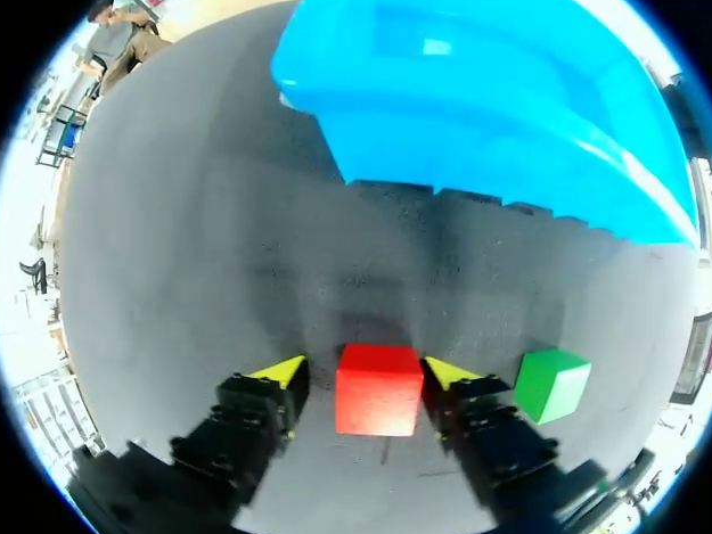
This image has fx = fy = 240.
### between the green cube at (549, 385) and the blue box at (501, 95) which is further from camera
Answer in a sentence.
The green cube is further.

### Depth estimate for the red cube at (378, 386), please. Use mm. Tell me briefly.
Estimated at 72 mm.

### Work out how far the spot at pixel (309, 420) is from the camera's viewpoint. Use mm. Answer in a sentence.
The spot at pixel (309, 420) sits about 102 mm away.

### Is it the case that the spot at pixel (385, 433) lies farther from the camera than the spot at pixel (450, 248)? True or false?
false

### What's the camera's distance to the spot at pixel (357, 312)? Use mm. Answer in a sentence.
It's about 99 mm away.

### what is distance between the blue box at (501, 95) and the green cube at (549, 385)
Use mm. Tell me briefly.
Best guess: 111 mm.

